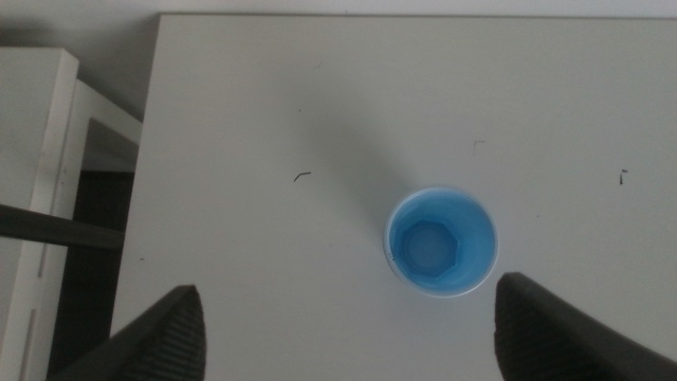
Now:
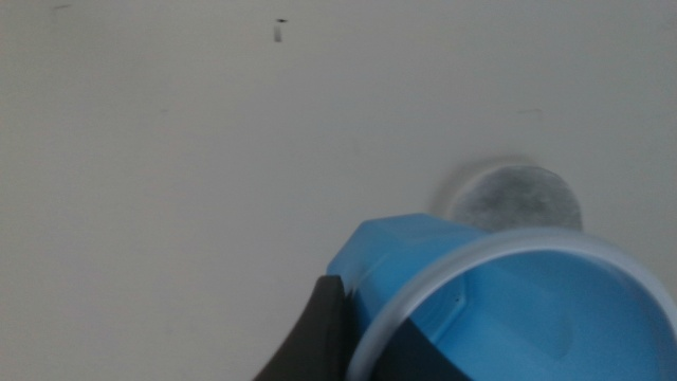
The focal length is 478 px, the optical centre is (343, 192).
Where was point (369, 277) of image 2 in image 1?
on the gripper
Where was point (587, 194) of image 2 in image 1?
out of view
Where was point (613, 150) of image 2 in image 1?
out of view
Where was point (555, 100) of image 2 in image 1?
out of view
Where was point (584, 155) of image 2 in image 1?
out of view
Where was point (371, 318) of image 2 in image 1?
on the gripper
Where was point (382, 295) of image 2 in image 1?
on the gripper
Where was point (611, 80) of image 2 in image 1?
out of view
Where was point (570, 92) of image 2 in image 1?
out of view
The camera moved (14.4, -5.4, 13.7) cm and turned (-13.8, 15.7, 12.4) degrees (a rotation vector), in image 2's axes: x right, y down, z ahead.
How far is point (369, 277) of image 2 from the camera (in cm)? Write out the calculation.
Same point in image 1: it moves with the camera, so can't triangulate
Depth by eye: about 11.6 cm
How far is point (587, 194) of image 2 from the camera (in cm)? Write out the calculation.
Same point in image 1: out of view, so can't triangulate
Depth by eye: about 29.9 cm
